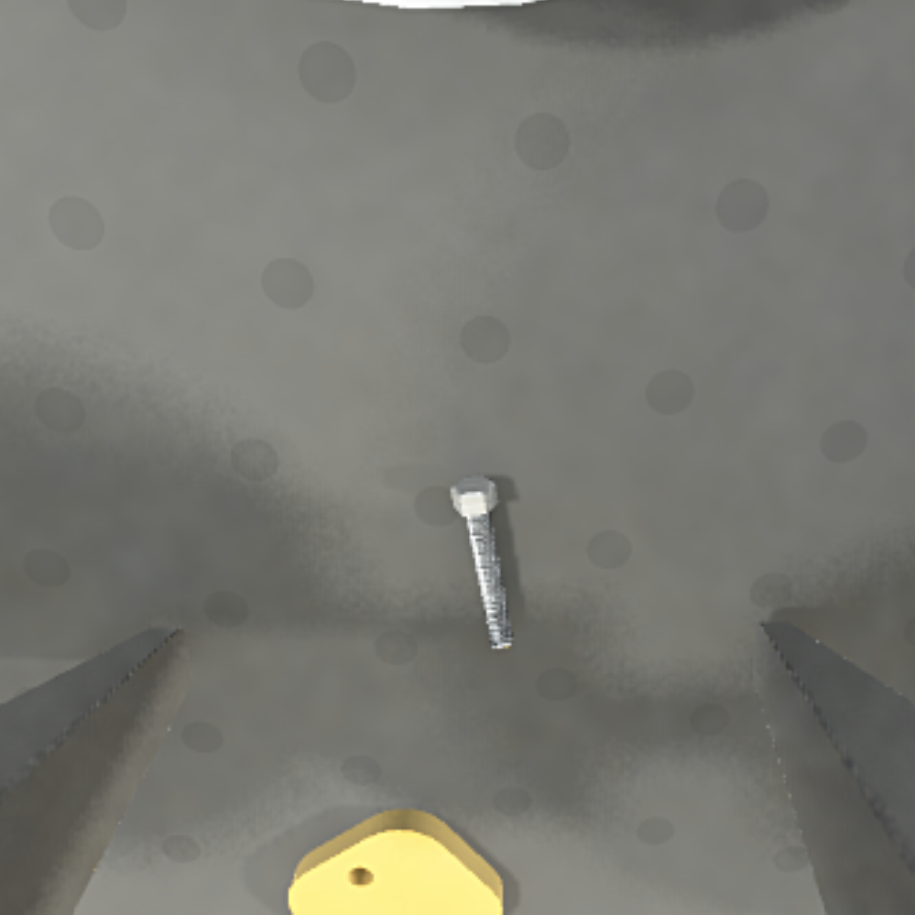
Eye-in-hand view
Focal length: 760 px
to point at the spot at (627,888) how must the gripper move in left right and up down

Move the gripper 2.2 centimetres to the right and 4.9 centimetres down.

vertical gripper-frame offset to the bolt?

1.6 centimetres up relative to the gripper axis.

Give me the side offset to the bolt, measured from the fingertips.

For the bolt: 0.2 centimetres to the right.

what correction lines the end effector up with the key? horizontal and vertical

Move 1.3 centimetres to the left and 4.0 centimetres down to align with the key.

